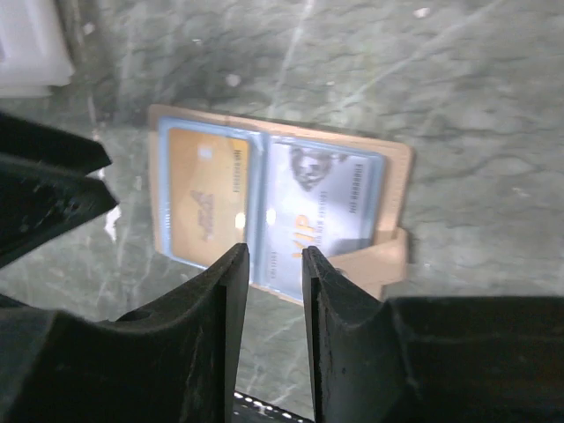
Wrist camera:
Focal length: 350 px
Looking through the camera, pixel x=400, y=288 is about 7.3 in away.
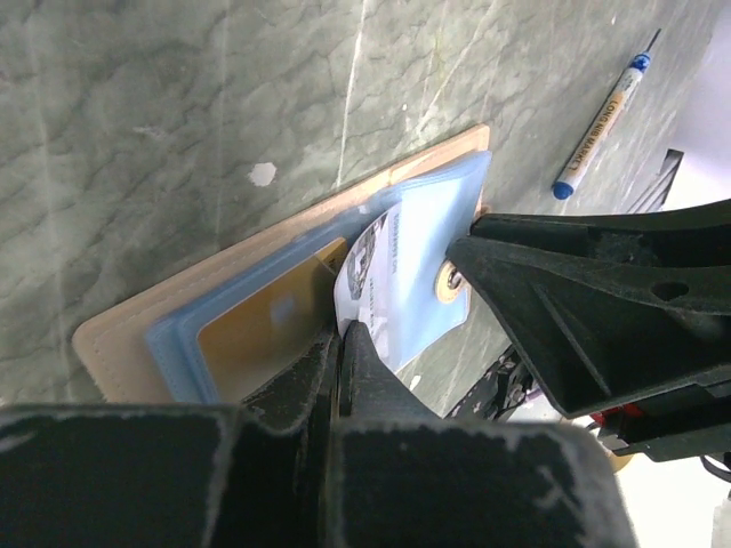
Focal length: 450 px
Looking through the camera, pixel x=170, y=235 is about 4.1 in away.
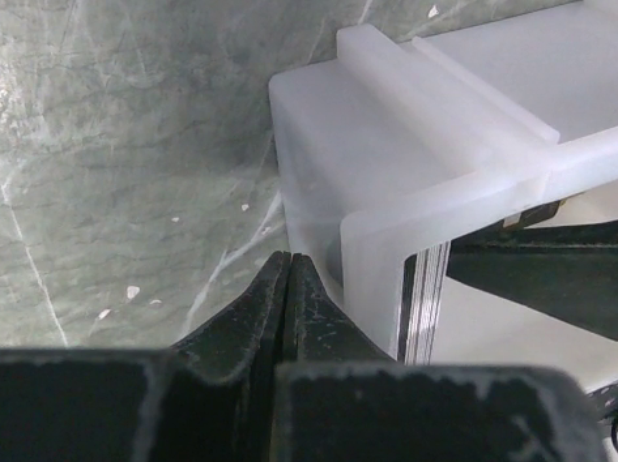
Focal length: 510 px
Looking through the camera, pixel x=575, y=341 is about 8.1 in away.
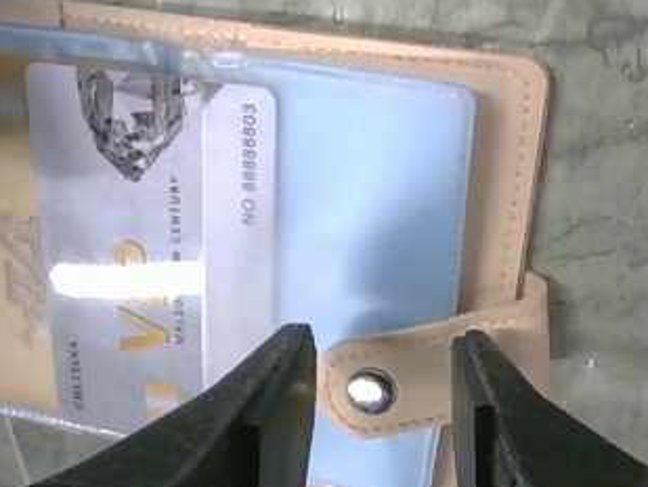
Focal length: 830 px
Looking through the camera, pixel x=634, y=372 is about 6.3 in away.
